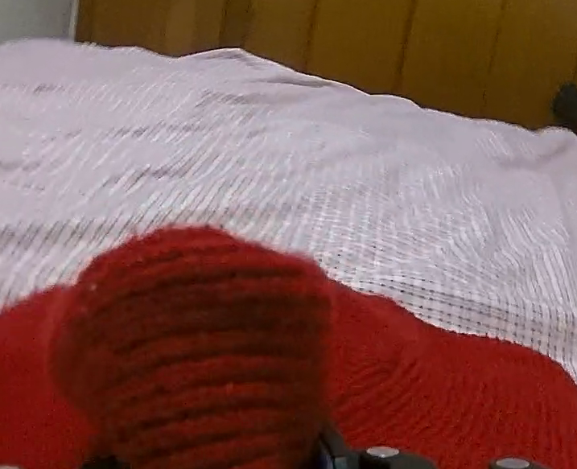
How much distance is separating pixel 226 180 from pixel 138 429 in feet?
1.537

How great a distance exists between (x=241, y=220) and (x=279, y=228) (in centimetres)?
3.0

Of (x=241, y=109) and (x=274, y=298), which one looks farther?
(x=241, y=109)

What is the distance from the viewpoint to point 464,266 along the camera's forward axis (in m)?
0.431

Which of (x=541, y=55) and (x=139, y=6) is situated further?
(x=139, y=6)

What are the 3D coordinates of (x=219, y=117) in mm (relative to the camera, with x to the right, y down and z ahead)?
(-92, -160, 799)

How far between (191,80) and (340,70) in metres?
1.622

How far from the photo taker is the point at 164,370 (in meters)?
0.096

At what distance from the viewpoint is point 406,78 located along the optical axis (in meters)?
2.491

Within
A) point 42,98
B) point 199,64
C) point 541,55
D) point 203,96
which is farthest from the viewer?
point 541,55

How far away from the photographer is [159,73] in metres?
1.050

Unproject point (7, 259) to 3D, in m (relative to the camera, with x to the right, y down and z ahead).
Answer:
(-0.169, 0.013, 0.334)

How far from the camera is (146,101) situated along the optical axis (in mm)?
813

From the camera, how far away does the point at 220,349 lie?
0.099 m

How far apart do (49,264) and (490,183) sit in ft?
1.789

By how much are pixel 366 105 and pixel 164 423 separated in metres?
1.076

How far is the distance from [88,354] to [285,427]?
0.119ft

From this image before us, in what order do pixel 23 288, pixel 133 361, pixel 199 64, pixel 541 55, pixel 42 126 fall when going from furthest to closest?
pixel 541 55, pixel 199 64, pixel 42 126, pixel 23 288, pixel 133 361

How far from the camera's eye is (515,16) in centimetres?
232.1

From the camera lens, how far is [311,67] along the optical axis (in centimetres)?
256.5

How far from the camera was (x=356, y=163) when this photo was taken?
26.94 inches

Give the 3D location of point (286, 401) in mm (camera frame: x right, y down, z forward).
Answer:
(0, 29, 101)

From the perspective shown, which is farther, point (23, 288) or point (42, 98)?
point (42, 98)
